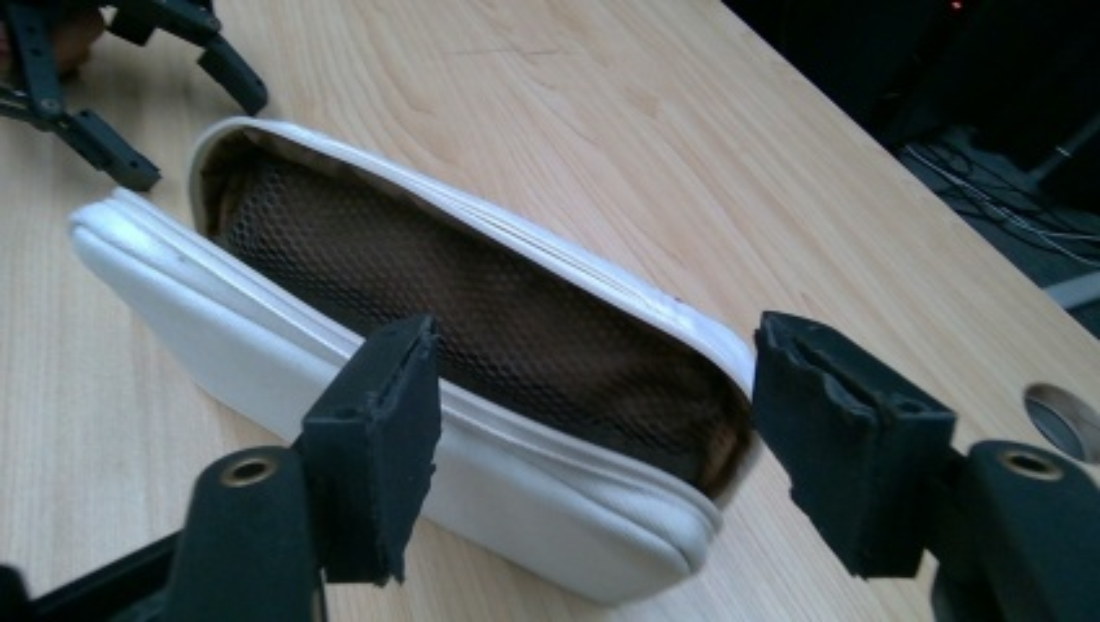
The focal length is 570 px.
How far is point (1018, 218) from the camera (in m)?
1.640
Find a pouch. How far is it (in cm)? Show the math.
Position in the image: (597, 379)
Opposite edges: (117, 190), (727, 495)
Size in pixels = sqrt((727 - 117)^2 + (495 - 190)^2) = 682 px
Actual size ≈ 20.2 cm
Depth = focal length * actual size / size in pixels = 570 * 20.2 / 682 = 16.9 cm
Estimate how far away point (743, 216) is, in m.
0.366
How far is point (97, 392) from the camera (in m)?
0.222
